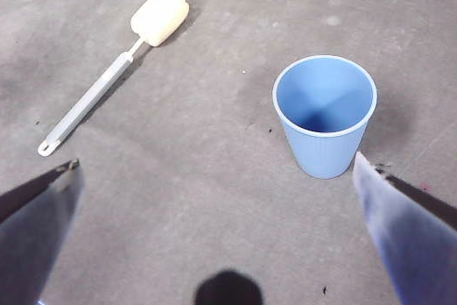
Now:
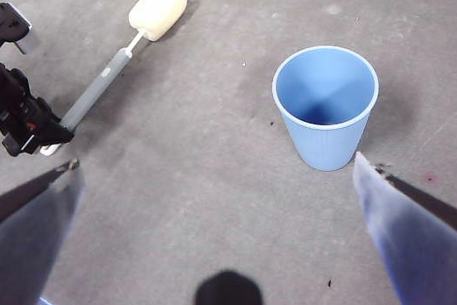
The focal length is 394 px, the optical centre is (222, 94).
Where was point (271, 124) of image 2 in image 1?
[270, 131]
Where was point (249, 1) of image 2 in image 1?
[250, 10]
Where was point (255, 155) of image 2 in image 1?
[253, 161]
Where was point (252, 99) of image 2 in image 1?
[251, 106]
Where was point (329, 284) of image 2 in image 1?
[324, 291]
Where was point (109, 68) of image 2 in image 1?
[110, 72]
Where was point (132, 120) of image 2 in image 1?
[132, 124]
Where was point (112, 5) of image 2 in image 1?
[114, 10]
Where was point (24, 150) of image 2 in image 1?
moved
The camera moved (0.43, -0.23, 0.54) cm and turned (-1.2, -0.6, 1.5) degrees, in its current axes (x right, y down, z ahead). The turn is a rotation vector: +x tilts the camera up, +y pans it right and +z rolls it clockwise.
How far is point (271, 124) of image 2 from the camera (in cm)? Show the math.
In image 1: (270, 131)
Lens distortion: small
With the camera's turn undone = (270, 131) rotated by (1.2, 0.6, -1.5) degrees = (275, 121)
Parallax in x = 275 - 271 = 4 px, too small to triangulate
Estimated depth ~ 43.6 cm
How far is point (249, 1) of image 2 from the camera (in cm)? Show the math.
In image 1: (250, 10)
Lens distortion: small
With the camera's turn undone = (250, 10) rotated by (1.2, 0.6, -1.5) degrees = (252, 1)
Parallax in x = 252 - 249 = 3 px, too small to triangulate
Estimated depth ~ 55.1 cm
